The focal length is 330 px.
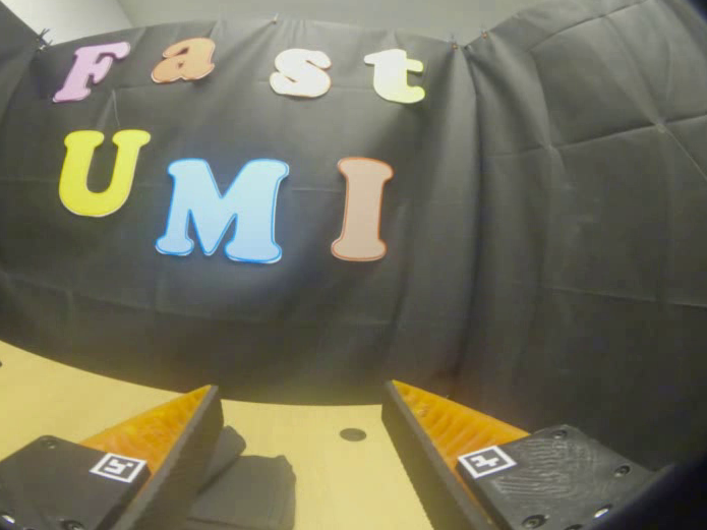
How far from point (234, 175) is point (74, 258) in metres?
0.551

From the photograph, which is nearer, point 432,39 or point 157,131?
point 157,131

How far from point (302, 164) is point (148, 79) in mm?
671

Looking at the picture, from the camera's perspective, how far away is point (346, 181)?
854 mm

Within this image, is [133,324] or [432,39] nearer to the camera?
[133,324]

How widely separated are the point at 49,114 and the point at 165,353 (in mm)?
1064

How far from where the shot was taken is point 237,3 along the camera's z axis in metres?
1.355

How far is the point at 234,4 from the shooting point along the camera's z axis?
1362 millimetres

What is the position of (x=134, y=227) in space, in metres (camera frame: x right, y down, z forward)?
(-0.582, -0.106, 0.711)

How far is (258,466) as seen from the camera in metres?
0.405

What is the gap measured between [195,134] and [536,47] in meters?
1.134

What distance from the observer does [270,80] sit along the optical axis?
32.58 inches

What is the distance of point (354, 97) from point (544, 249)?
2.512 ft

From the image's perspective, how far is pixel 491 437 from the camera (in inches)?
3.68

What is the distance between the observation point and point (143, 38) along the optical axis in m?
0.734

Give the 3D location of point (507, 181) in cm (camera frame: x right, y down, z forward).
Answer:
(48.2, -27.3, 87.8)

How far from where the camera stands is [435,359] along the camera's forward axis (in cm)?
91.6

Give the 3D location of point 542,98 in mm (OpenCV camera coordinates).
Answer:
(589, -525, 707)

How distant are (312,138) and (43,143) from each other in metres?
0.952

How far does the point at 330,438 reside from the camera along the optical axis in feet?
1.791

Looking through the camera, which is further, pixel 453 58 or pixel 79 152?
pixel 453 58
